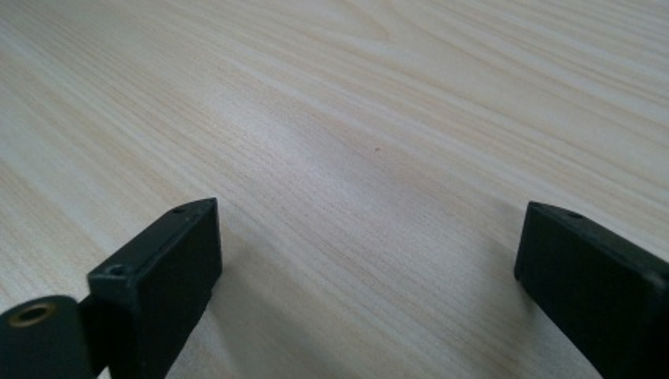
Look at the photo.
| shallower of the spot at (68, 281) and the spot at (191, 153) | the spot at (68, 281) |
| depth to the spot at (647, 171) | 11.8 centimeters |
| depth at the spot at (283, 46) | 14.6 centimeters |
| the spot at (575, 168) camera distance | 11.8 centimeters |
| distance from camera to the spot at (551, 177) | 11.6 centimeters |
